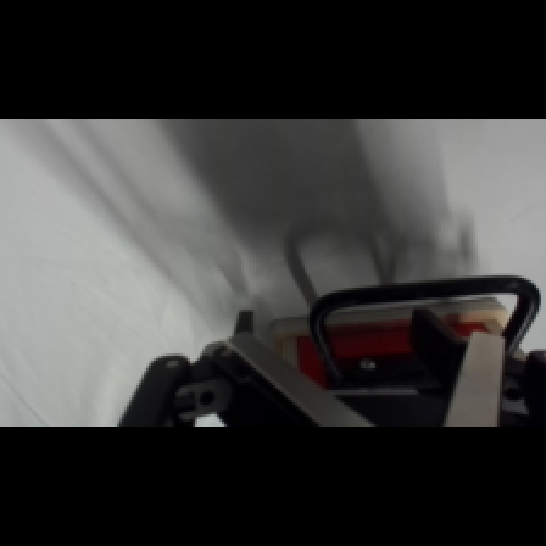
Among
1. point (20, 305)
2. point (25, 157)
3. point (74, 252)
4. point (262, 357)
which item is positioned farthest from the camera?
point (20, 305)

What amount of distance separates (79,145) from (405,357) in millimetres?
198

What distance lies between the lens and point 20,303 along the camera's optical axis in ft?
0.607

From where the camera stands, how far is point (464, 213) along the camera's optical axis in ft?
0.516

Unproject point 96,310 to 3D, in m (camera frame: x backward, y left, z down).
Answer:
(-0.190, 0.115, 0.022)

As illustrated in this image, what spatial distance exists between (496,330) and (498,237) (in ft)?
0.191

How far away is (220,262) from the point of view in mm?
171

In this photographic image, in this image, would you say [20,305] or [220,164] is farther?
[20,305]

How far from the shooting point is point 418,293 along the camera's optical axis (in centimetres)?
13.5

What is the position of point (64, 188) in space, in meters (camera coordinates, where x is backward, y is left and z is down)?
(-0.145, 0.103, -0.043)

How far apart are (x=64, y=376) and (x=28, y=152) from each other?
0.560 ft

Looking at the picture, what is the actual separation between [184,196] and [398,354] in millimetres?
148

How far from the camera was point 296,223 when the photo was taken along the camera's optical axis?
159 mm

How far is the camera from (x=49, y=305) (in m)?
0.187

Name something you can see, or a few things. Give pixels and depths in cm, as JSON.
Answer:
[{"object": "black loop handle", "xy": [420, 291], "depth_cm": 13.4}]

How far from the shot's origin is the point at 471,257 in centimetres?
17.3

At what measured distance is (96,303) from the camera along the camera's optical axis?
18.7 centimetres

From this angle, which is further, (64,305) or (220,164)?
(64,305)
